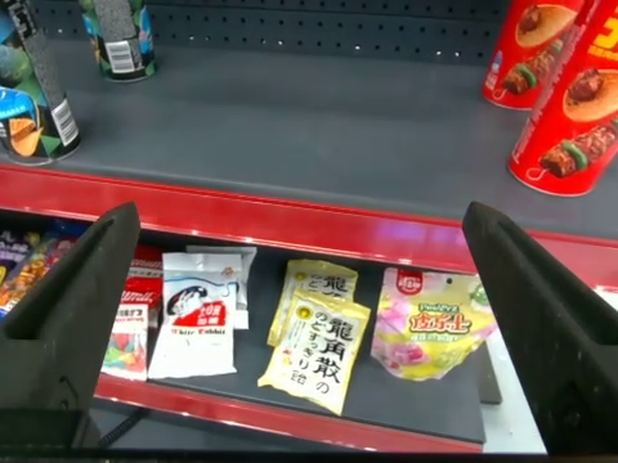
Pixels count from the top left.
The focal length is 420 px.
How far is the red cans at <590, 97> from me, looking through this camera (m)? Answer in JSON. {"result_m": 0.313}
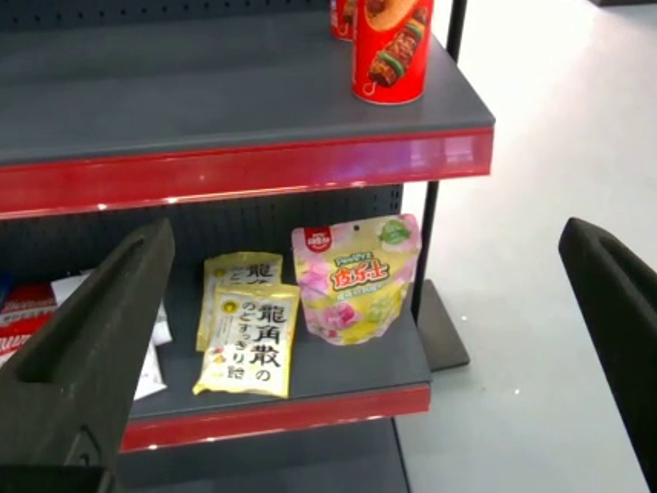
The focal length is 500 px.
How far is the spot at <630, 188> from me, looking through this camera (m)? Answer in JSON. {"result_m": 1.935}
